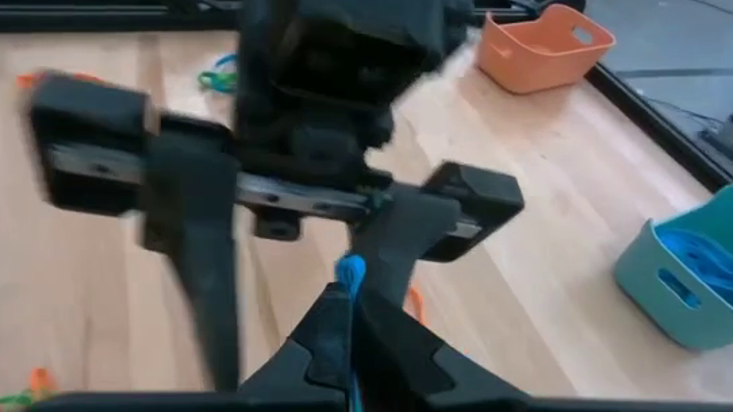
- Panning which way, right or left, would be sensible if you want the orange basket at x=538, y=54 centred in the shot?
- Right.
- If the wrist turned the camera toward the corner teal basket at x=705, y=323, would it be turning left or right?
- Right.
